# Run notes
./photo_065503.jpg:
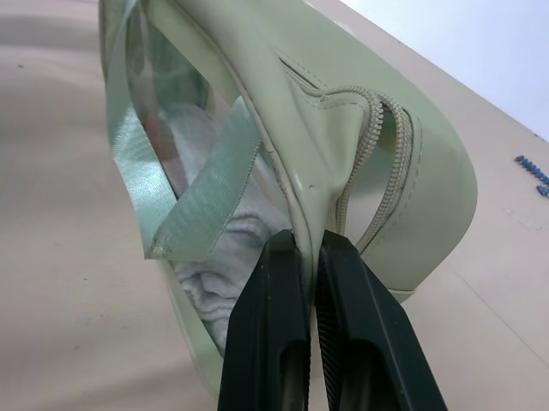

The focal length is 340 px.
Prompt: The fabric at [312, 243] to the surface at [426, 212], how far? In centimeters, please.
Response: That's roughly 4.1 centimeters.

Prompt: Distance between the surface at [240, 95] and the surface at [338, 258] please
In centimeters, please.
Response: roughly 5.3 centimeters

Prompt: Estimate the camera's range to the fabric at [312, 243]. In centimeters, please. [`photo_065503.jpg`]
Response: It's about 7.9 centimeters away.

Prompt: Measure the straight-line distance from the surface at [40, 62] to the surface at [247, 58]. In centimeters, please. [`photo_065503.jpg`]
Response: Around 34.6 centimeters, point to point.

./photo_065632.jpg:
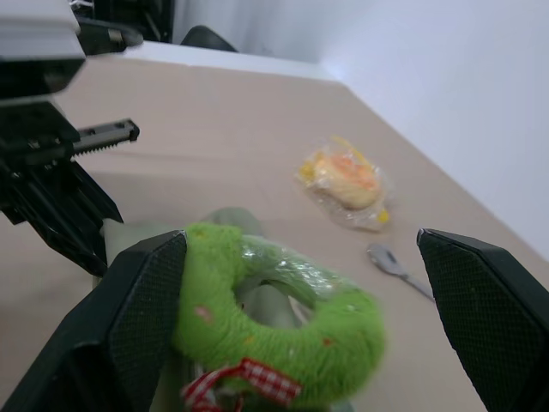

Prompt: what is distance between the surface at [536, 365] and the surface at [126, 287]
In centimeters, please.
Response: The distance is about 7.8 centimeters.

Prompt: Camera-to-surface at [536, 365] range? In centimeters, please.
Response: Maybe 6.2 centimeters.

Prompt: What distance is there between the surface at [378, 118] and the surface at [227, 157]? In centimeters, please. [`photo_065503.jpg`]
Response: The distance is about 4.3 centimeters.

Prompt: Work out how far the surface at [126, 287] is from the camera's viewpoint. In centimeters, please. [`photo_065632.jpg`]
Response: Its depth is about 6.6 centimeters.

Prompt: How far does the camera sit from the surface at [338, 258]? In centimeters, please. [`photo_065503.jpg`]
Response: About 7.3 centimeters.

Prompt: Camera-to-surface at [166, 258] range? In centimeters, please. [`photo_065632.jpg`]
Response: The depth is 8.4 centimeters.

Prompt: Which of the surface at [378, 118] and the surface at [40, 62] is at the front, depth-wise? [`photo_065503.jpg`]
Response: The surface at [378, 118], it seems.

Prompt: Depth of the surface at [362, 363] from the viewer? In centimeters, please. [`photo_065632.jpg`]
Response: Depth: 8.7 centimeters.

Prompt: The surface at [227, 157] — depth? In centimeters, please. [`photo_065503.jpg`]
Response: I'd estimate 9.9 centimeters.

